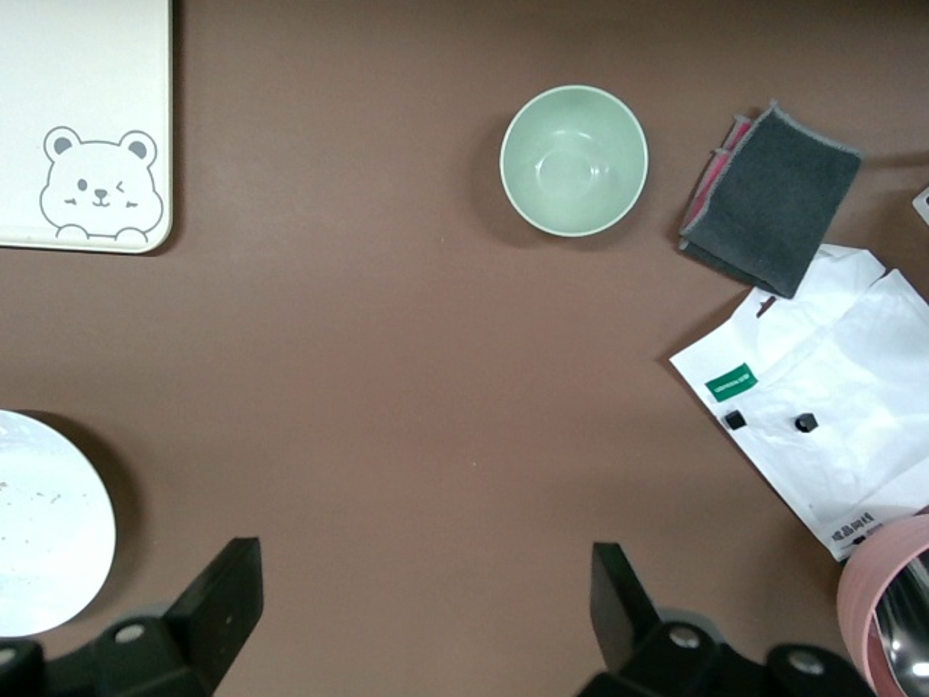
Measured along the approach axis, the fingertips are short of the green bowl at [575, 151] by 356 millimetres.
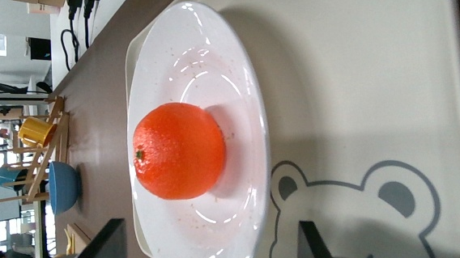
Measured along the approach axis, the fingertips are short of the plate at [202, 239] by 97 millimetres.
